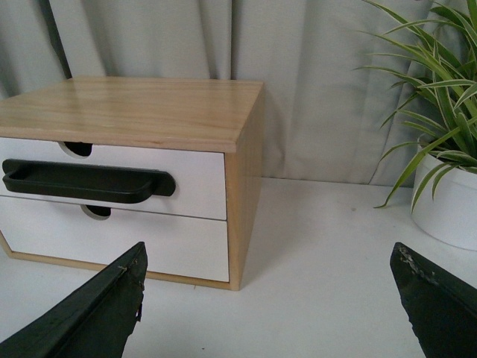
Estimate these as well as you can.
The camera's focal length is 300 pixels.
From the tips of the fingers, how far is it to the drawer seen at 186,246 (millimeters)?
About 269 mm.
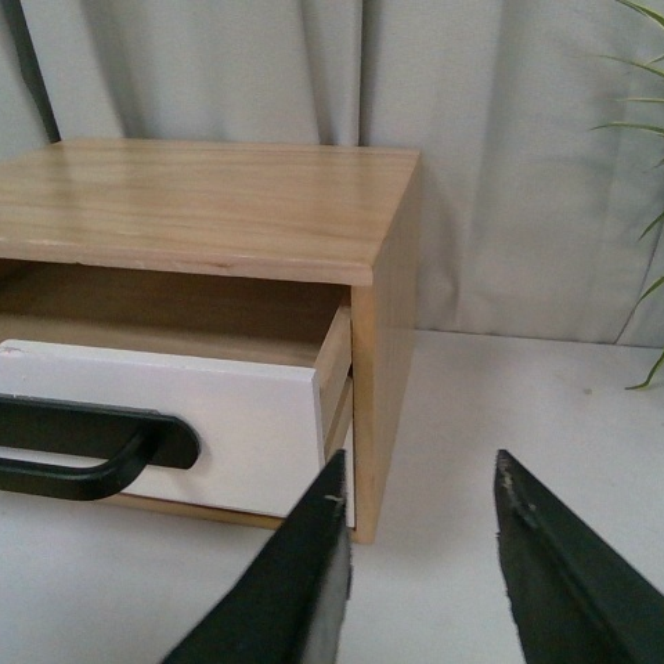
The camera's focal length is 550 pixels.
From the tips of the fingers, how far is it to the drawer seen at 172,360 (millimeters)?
About 147 mm.
